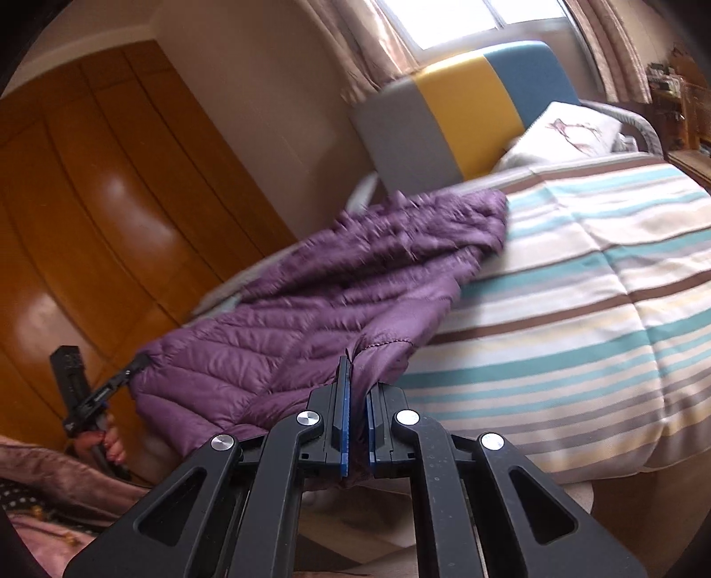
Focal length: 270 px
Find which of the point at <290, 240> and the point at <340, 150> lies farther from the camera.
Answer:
the point at <290, 240>
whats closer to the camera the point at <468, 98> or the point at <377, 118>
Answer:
the point at <468, 98>
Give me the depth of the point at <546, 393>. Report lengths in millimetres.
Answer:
178 mm
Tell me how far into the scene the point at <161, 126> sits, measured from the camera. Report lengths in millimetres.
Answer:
1121 mm
